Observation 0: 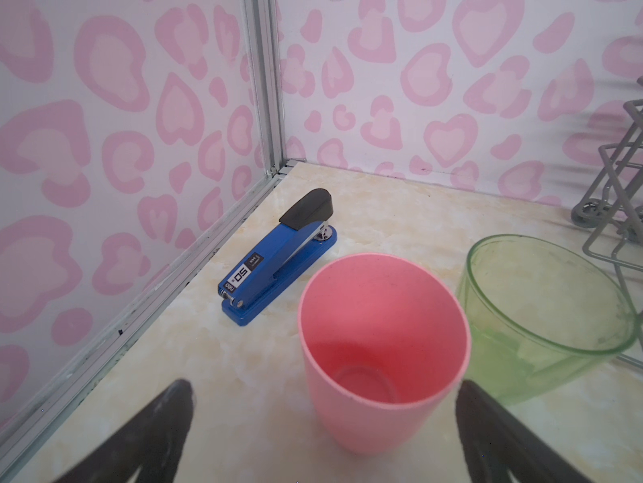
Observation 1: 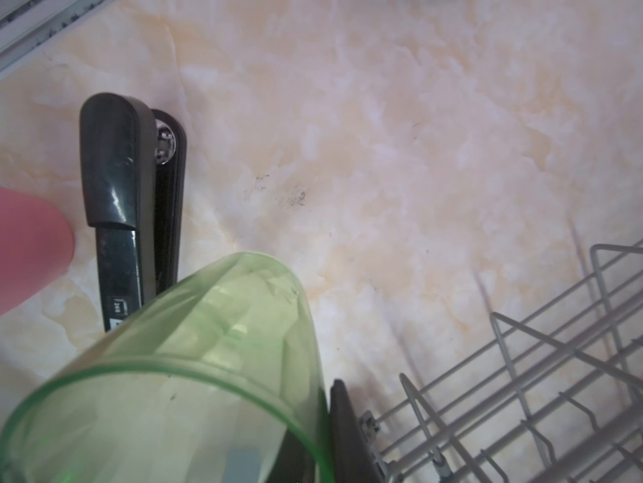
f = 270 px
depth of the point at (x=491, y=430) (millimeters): 276
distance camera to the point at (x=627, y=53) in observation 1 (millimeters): 256
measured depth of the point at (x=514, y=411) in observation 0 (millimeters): 192
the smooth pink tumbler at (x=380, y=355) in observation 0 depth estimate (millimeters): 199
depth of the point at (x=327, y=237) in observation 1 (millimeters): 221
